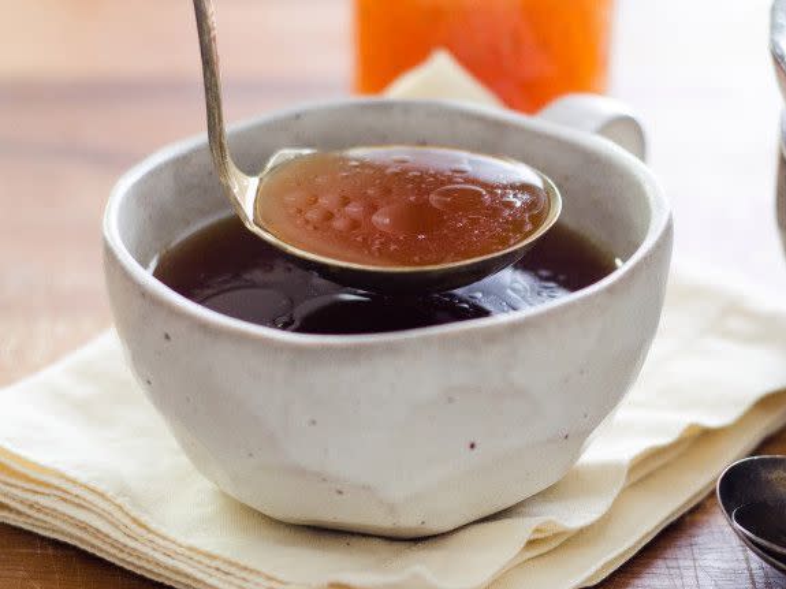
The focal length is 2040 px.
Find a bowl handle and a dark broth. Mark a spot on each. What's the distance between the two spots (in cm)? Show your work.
Bowl handle: at (599, 119), depth ≈ 46.7 cm
Dark broth: at (351, 310), depth ≈ 42.1 cm
Gap across the image ≈ 6.9 cm
Depth gap = 46.7 - 42.1 = 4.6 cm
Total distance = sqrt(gap across the image^2 + depth gap^2) = sqrt(6.9^2 + 4.6^2) = 8.3 cm
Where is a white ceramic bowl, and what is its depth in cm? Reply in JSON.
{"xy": [408, 383], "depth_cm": 37.9}
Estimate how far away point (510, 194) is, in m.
0.44
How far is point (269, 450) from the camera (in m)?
0.39
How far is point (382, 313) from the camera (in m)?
0.42
